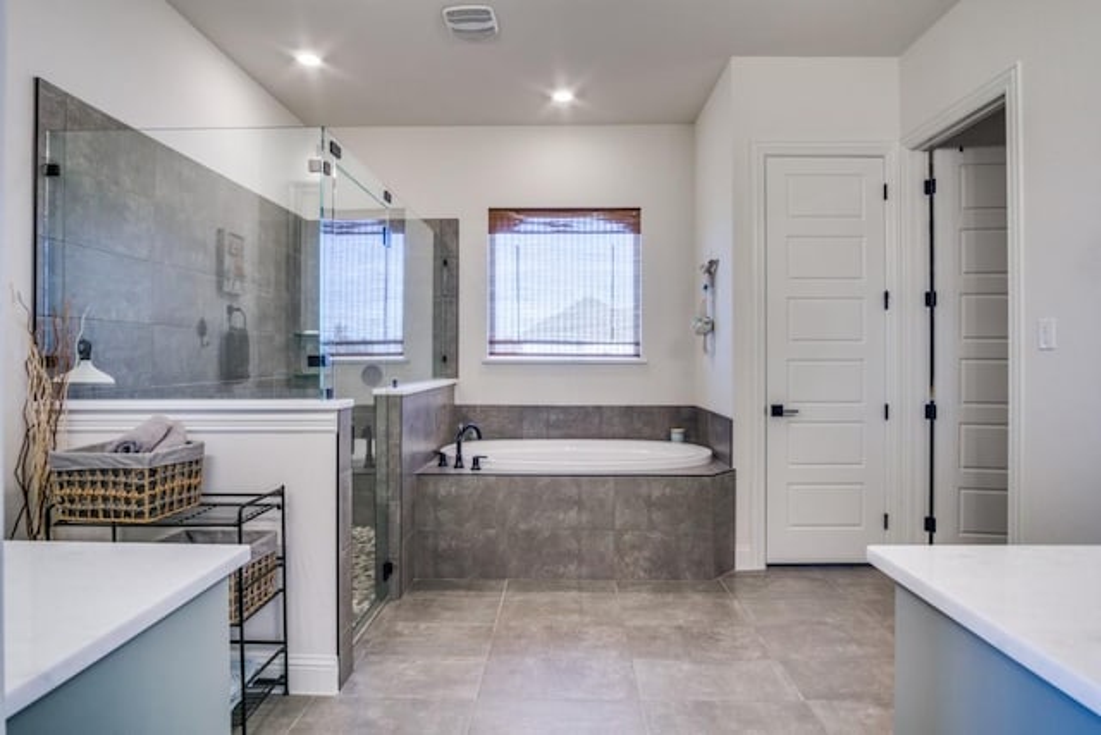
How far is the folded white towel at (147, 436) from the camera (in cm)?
191.8
